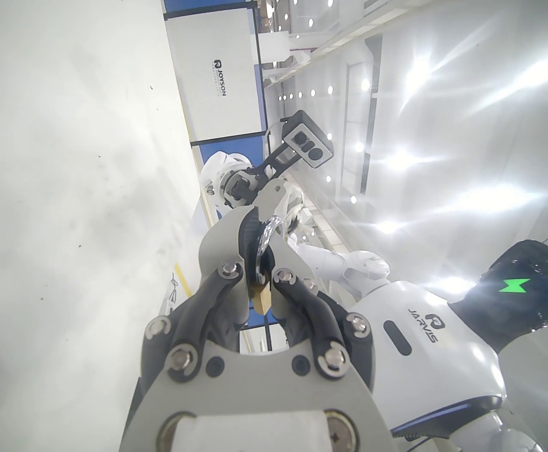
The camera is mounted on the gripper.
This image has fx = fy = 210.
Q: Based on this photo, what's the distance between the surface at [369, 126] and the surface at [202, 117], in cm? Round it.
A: 380
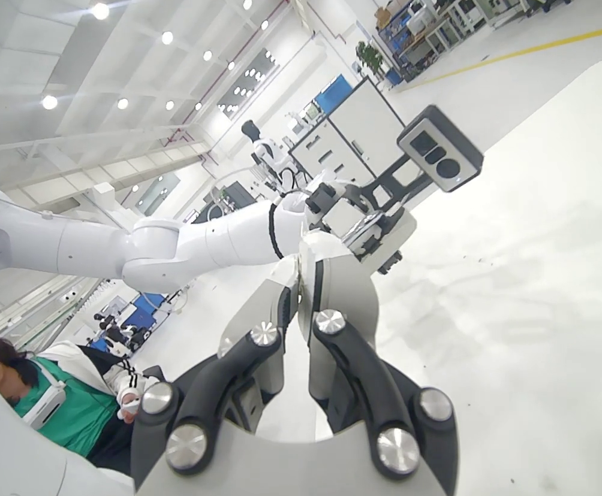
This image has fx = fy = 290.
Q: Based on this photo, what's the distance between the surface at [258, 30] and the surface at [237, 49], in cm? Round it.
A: 49
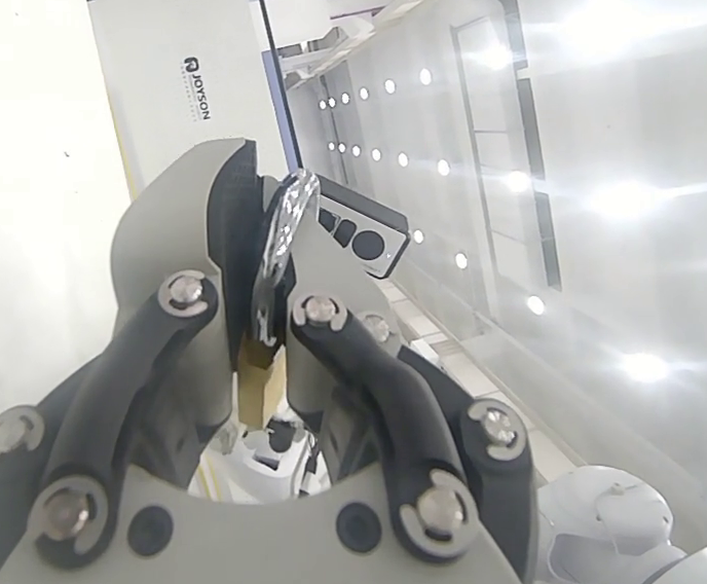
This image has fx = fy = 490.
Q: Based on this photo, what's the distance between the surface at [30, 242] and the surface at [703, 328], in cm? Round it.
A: 503
